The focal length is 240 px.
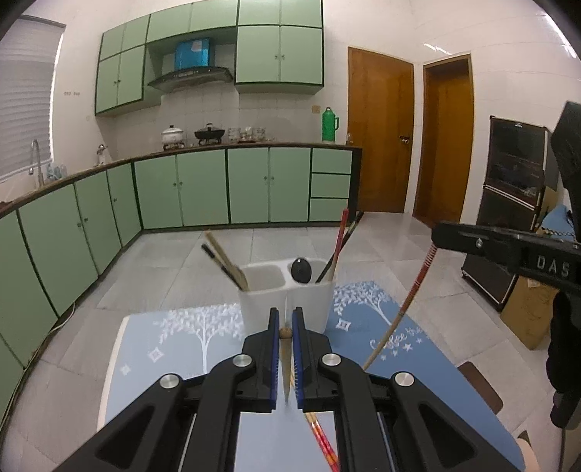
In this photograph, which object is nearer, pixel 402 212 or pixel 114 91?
pixel 114 91

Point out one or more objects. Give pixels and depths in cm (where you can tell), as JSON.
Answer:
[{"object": "plain wooden chopstick", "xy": [285, 371]}, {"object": "cardboard box", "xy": [527, 311]}, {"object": "blue mat", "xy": [177, 338], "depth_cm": 35.4}, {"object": "white two-compartment holder", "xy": [254, 311], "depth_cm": 32.0}, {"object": "black cabinet", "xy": [516, 192]}]

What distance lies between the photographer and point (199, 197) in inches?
79.19

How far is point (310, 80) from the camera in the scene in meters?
1.772

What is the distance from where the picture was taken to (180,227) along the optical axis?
2.106 m

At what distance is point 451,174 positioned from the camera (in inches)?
82.87

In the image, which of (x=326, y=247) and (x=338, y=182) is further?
(x=338, y=182)

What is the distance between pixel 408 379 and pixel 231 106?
103.74 inches

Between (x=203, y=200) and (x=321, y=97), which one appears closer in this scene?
(x=203, y=200)

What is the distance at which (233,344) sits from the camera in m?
0.356

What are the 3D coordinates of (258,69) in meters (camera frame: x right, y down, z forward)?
(-0.266, -1.467, 1.684)

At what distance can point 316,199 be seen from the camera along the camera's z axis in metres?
2.135

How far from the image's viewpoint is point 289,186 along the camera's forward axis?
206.5cm

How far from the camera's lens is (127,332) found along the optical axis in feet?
1.135

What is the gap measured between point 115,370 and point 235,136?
2038mm

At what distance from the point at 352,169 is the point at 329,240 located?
0.693m

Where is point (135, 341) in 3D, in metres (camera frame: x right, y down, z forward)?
(-0.285, 0.187, 0.331)

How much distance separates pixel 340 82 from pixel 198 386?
2.802m
